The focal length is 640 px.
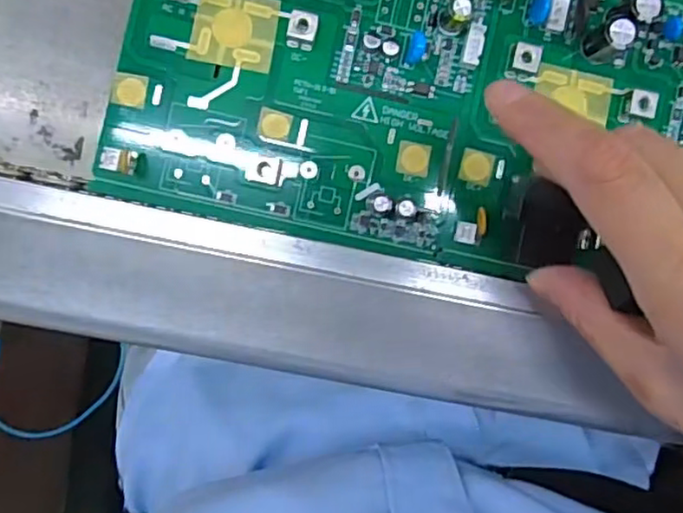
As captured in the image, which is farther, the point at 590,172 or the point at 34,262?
the point at 34,262

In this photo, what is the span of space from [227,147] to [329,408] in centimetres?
14.8

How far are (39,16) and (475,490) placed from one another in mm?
305

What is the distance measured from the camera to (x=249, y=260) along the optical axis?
0.758ft

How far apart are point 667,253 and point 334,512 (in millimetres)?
135

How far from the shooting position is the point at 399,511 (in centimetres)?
22.3

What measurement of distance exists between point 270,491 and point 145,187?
11.5 cm

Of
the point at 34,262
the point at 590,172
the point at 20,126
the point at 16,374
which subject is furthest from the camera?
the point at 16,374

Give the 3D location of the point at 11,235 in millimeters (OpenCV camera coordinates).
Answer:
(-111, -8, 225)

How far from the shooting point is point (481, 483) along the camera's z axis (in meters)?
0.246

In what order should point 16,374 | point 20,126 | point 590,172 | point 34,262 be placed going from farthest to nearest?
point 16,374, point 20,126, point 34,262, point 590,172

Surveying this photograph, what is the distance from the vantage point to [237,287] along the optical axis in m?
0.230

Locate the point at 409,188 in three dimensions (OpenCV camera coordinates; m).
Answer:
(0.026, -0.026, 0.241)

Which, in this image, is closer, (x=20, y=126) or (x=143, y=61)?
(x=143, y=61)

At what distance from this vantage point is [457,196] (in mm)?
241

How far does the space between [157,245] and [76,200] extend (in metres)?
0.035

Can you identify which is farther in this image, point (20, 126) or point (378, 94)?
point (20, 126)

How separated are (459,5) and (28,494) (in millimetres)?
663

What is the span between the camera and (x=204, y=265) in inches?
9.03

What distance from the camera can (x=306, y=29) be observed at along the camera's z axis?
0.226m

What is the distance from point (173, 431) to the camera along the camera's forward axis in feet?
1.198

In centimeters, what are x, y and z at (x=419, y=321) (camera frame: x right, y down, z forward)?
(2.8, 2.3, 23.4)

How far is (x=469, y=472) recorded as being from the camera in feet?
0.808
